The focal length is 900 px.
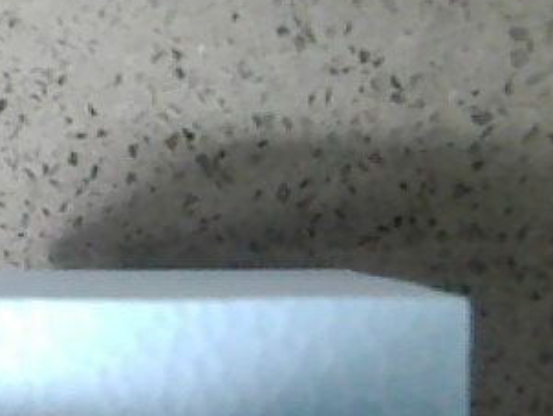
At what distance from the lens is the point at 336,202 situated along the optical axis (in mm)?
155

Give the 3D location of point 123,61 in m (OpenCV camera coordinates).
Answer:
(-0.027, -0.026, 0.159)

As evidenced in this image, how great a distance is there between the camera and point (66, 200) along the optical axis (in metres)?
0.160

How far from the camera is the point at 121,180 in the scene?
0.159 meters

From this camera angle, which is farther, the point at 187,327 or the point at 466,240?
the point at 466,240

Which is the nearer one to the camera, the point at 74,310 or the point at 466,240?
the point at 74,310

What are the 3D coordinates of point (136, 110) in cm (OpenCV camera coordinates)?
(-2.5, -1.7, 15.9)

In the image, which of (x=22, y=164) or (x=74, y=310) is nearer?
(x=74, y=310)

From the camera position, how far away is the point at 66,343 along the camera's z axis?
0.086 meters

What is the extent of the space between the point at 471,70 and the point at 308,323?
0.259 ft

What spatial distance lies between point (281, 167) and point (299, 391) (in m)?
0.072

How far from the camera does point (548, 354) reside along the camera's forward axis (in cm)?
15.2

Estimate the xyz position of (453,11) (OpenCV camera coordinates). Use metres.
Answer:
(0.029, -0.032, 0.154)

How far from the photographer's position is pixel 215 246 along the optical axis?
0.157 meters

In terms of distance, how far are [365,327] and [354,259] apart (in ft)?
0.216

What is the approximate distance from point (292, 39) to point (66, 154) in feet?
0.147

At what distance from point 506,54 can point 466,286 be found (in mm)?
39

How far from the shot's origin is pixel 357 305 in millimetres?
89

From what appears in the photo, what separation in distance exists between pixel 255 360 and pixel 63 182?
83 millimetres

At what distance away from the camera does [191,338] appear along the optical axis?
3.43 inches

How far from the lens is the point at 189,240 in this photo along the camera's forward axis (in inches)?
6.20
